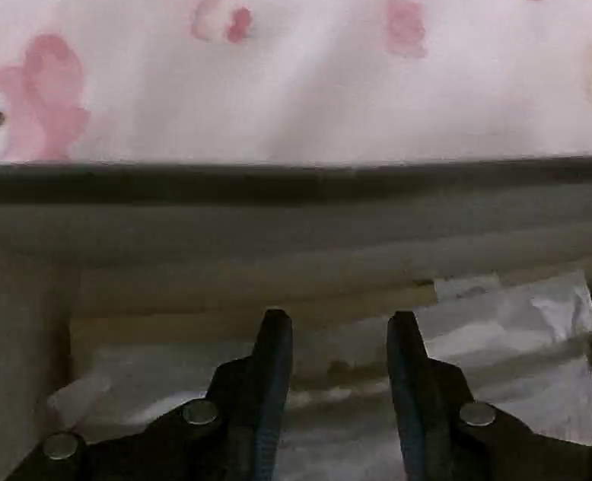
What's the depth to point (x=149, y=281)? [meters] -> I'd say 0.150 meters.
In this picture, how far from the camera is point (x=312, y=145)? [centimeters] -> 17.1 centimeters or so.
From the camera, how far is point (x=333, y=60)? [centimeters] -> It's about 18.0 centimeters away.
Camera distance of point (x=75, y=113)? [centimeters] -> Maybe 15.9 centimeters.
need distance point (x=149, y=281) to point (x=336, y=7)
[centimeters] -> About 13.5 centimeters, straight-line.
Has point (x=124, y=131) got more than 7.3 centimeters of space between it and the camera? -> Yes.
